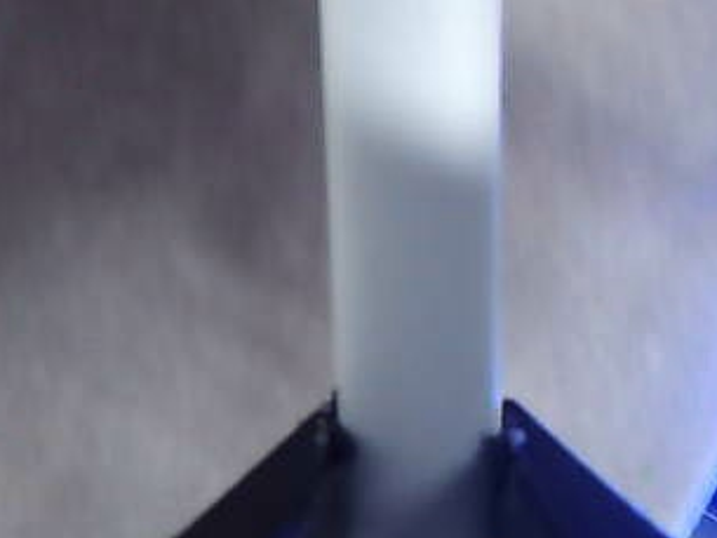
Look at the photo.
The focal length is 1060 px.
What distance separates pixel (356,325) from the camera (inches)? Leave out the unit.
4.5
How distant is pixel (356,325) from pixel (567,125) (inches)? Leave out the unit.
4.0
distance camera pixel (567,125)
In inches, please. Leave out the unit.
7.9
Find the real distance, not the image one, between pixel (374,106) and pixel (471,137). In inches, please. Leave out the unit.
0.4
How far does pixel (471,137) lie from the point of view of this shot (inches)? Leave out the unit.
4.2
